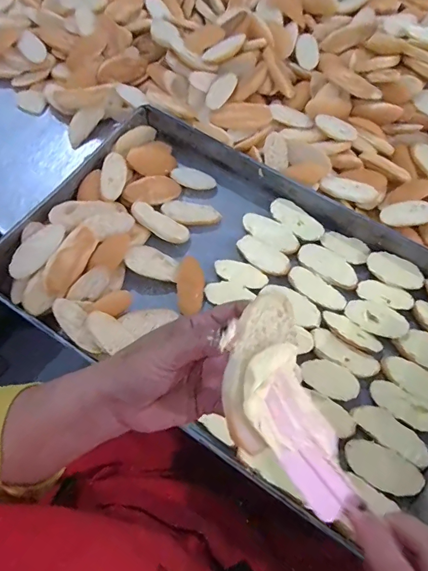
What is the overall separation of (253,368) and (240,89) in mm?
560

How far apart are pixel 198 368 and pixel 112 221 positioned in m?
0.32

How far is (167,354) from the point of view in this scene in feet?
0.85

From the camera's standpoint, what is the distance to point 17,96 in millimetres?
702

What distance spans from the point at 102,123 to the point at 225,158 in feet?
0.77

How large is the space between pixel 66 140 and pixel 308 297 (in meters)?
0.48

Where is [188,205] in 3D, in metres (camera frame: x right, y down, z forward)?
(-0.039, -0.127, 0.608)

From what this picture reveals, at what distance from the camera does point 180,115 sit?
0.63 meters

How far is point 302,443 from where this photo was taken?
0.24 metres

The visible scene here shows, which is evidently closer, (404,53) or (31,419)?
(31,419)

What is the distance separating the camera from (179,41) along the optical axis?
670mm

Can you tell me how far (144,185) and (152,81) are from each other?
9.43 inches

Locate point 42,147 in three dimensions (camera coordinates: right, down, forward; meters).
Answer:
(-0.289, -0.234, 0.656)

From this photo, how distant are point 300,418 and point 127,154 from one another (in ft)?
1.55

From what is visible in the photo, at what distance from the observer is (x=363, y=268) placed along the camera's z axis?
55.2 centimetres

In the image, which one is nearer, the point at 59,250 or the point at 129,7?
the point at 59,250

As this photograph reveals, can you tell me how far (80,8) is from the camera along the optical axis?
707 millimetres

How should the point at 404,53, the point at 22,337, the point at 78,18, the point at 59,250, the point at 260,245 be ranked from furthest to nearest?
the point at 22,337 → the point at 78,18 → the point at 404,53 → the point at 260,245 → the point at 59,250

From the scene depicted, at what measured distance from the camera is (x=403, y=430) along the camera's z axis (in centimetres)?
46.5

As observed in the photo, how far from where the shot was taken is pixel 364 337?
1.666 ft

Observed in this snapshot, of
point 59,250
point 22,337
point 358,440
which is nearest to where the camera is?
point 358,440

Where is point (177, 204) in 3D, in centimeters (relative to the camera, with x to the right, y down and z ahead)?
(-5.7, -12.8, 60.6)

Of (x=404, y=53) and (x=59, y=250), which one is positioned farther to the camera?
(x=404, y=53)
